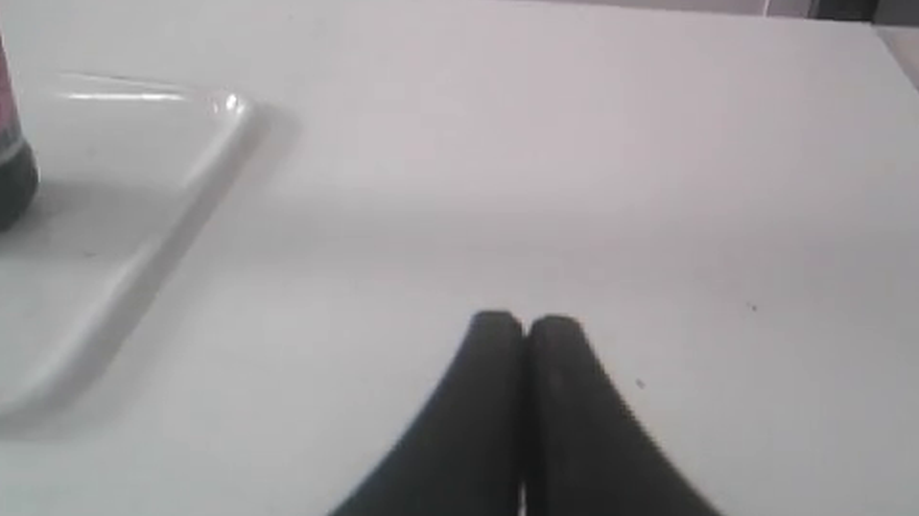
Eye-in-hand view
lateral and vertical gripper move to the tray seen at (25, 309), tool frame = left by 212 millimetres / down by 141 millimetres
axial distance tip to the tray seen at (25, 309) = 260 millimetres
